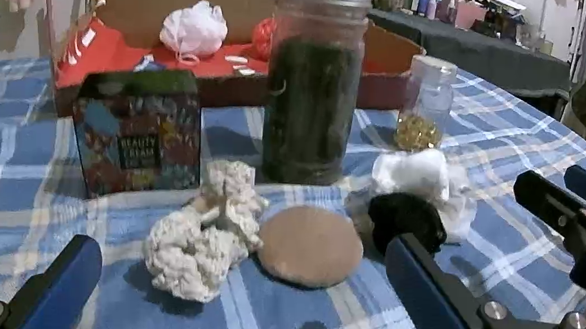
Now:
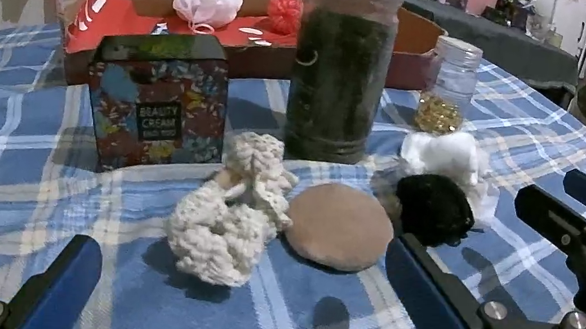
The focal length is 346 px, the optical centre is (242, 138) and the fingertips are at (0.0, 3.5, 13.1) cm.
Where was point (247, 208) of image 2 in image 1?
[215, 230]
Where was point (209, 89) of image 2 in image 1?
[183, 121]
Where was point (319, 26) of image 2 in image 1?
[287, 56]
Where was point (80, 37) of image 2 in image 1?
[69, 72]
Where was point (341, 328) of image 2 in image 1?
out of view
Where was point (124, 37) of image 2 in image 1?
[108, 73]
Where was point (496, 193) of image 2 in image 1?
[474, 206]
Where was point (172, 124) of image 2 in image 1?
[151, 154]
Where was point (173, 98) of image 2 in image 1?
[150, 130]
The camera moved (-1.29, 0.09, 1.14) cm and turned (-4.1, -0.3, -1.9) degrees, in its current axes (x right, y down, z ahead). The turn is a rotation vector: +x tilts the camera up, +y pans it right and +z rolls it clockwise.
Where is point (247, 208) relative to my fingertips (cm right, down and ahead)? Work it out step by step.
Same point in image 1: (215, 230)
Lens distortion: small
Corrected for the turn = (215, 230) rotated by (4.1, 0.3, 1.9) degrees = (215, 203)
Shift in x = 215 - 247 = -32 px
Pixels from centre = 215 - 242 = -27 px
Depth = (focal length * move right - pixels from centre * move ahead) / shift = (346 * (-1.29) - (-27) * 1.14) / (-32) = (-446.34 - (-30.78)) / (-32) = -415.56 / (-32) = 13.0 cm
Right of the camera = (x - centre x) * depth / focal length = (247 - 242) * 13.0 / 346 = 0.2 cm
Down from the camera = (y - centre y) * depth / focal length = (208 - 138) * 13.0 / 346 = 2.6 cm
From the fingertips = (right, down, depth) - fingertips = (0.2, 2.6, 13.0) - (0.0, 3.5, 13.1) = (0.2, -0.9, -0.1) cm
Would closing now pinch that exact spot? yes
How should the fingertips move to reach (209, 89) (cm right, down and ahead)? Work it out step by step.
Same point in image 1: (183, 121)
Lens distortion: small
Corrected for the turn = (183, 121) rotated by (4.1, 0.3, 1.9) degrees = (186, 94)
Shift in x = 186 - 209 = -23 px
Pixels from centre = 186 - 242 = -56 px
Depth = (focal length * move right - pixels from centre * move ahead) / shift = (346 * (-1.29) - (-56) * 1.14) / (-23) = (-446.34 - (-63.84)) / (-23) = -382.5 / (-23) = 16.6 cm
Right of the camera = (x - centre x) * depth / focal length = (209 - 242) * 16.6 / 346 = -1.6 cm
Down from the camera = (y - centre y) * depth / focal length = (89 - 138) * 16.6 / 346 = -2.4 cm
From the fingertips = (right, down, depth) - fingertips = (-1.6, -2.4, 16.6) - (0.0, 3.5, 13.1) = (-1.6, -5.9, 3.5) cm
Would closing now pinch that exact spot? no
